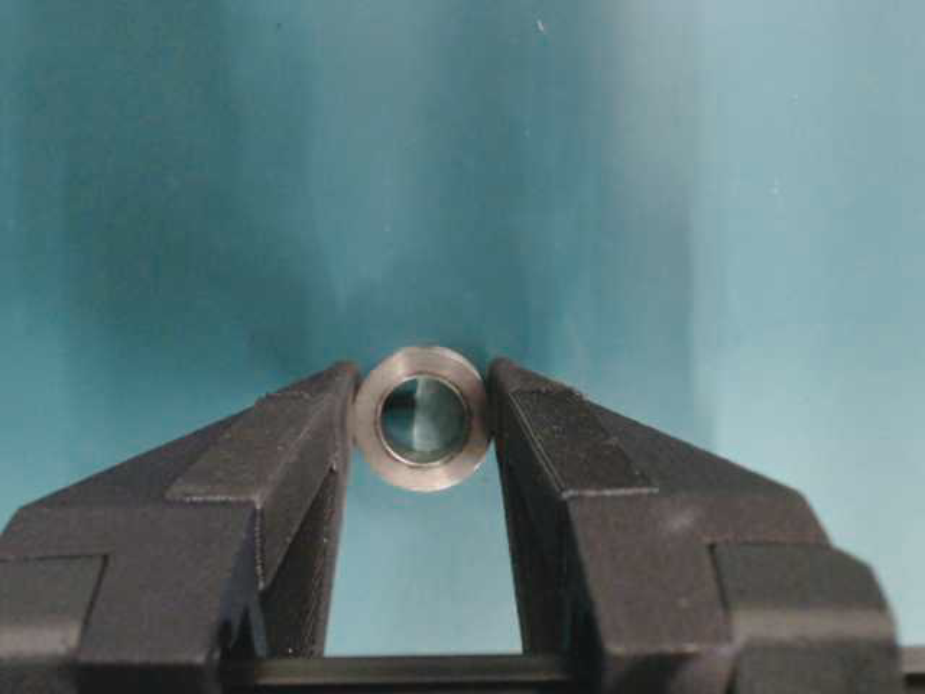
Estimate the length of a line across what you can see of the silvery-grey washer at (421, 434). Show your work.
Physical size ≈ 2.4 cm
Endpoints: (417, 347), (425, 491)
Size in pixels = √((425 - 417)² + (491 - 347)²) = 144 px
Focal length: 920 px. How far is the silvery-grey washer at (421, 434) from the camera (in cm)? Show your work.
Depth = focal length · physical size / size in pixels = 920 · 2.4 / 144 = 15.3 cm
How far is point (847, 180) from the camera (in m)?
0.163
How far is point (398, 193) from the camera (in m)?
0.161
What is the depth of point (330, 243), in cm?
16.1
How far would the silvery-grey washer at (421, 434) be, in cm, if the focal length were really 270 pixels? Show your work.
Depth = focal length · physical size / size in pixels = 270 · 2.4 / 144 = 4.5 cm
